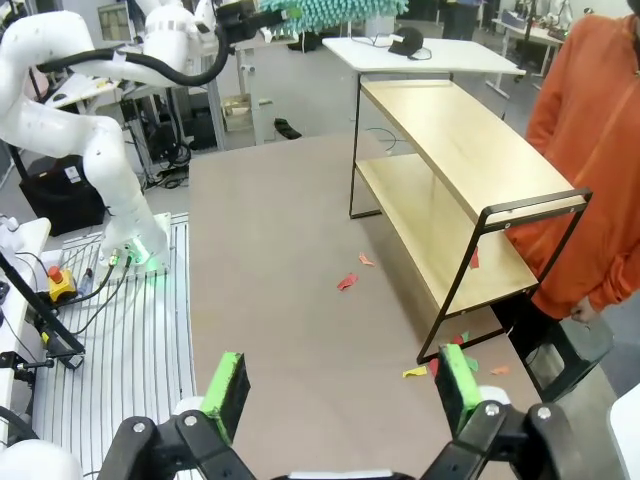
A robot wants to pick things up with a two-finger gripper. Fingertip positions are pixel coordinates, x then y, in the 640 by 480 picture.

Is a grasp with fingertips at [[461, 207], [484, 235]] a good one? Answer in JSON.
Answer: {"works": false, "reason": "misses"}

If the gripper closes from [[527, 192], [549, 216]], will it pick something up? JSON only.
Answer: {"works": true}

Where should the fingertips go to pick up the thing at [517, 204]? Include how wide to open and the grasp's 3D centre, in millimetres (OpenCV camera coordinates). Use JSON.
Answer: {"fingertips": [[513, 198], [530, 220]], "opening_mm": 39, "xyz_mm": [241, -46, 381]}

